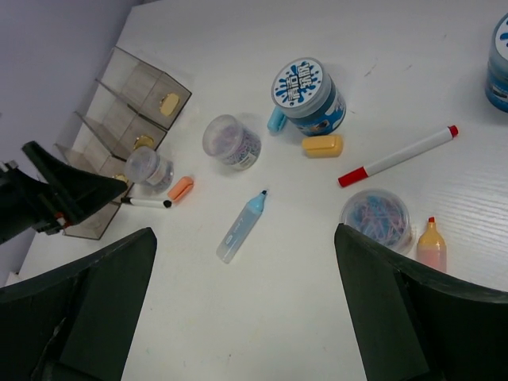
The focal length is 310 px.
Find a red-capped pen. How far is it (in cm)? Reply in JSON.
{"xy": [396, 156], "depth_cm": 32.0}
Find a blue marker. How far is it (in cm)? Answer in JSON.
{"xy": [242, 227], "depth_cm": 39.3}
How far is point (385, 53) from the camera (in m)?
0.365
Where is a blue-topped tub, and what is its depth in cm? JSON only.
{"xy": [305, 89], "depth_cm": 32.4}
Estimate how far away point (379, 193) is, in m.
0.281
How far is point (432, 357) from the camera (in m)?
0.068
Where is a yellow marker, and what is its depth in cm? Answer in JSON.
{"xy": [321, 146], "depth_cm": 35.8}
